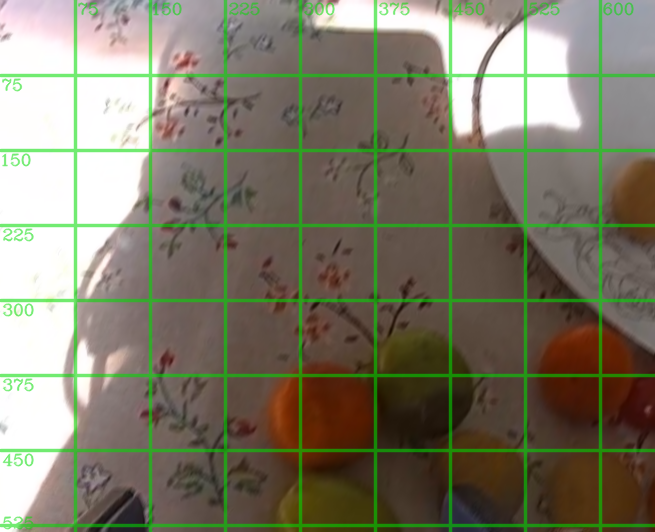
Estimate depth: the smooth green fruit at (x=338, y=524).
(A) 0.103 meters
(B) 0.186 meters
B

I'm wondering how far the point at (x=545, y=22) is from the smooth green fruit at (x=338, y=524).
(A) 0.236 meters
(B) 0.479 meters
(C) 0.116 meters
A

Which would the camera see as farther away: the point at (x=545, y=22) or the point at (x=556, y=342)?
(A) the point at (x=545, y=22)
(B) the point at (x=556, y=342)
A

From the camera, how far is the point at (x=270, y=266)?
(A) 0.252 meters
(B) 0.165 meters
A

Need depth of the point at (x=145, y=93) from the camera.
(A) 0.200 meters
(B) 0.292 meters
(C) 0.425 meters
B

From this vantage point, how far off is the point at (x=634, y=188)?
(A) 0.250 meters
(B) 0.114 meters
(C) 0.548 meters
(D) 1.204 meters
A

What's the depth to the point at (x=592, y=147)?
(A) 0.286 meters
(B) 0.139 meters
A

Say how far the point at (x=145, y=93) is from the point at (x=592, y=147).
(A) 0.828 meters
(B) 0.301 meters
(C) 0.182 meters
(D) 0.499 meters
C

